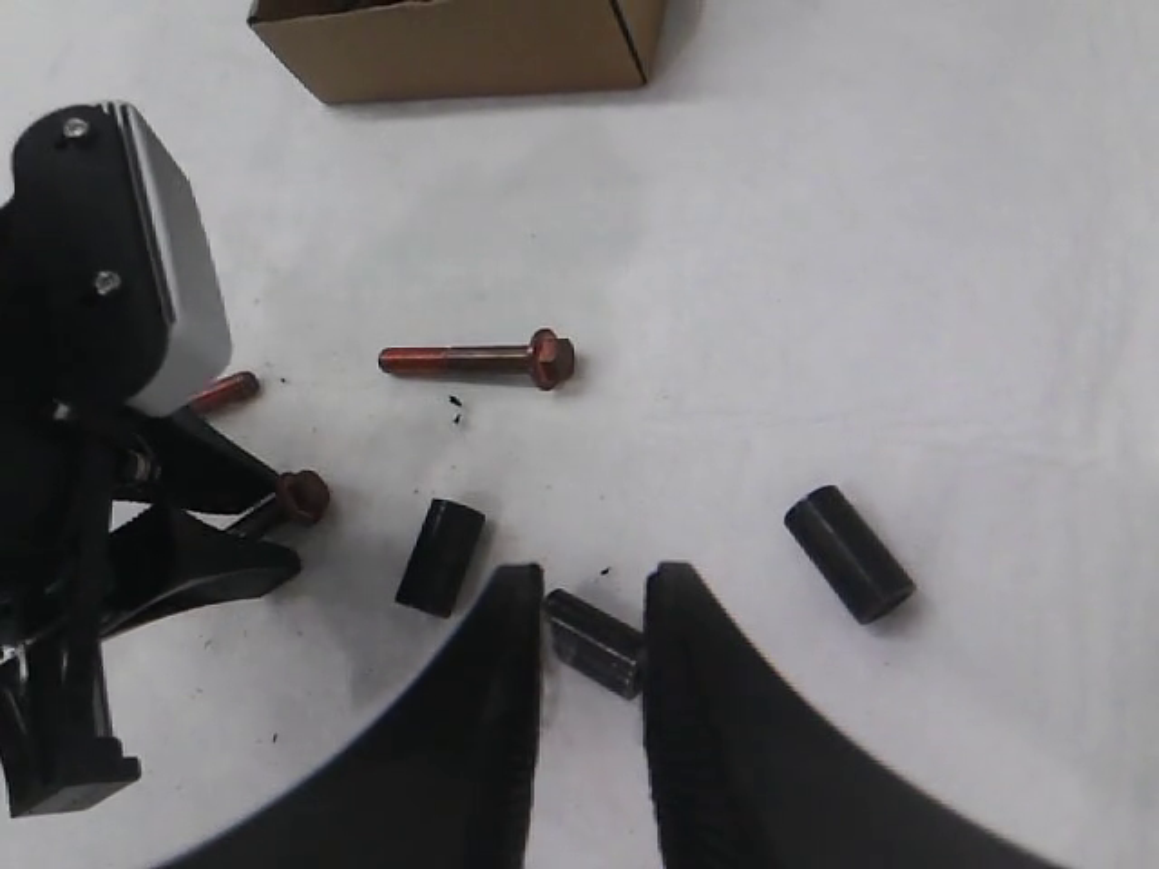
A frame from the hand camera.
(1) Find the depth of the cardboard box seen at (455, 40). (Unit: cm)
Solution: I'd estimate 32.2 centimetres.
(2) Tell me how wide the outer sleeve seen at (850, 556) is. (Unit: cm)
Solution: 1.7 centimetres wide.
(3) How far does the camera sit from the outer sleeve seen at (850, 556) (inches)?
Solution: Estimated at 9.1 inches.
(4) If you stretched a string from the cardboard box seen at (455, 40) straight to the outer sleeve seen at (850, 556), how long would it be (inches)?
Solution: Estimated: 8.9 inches.
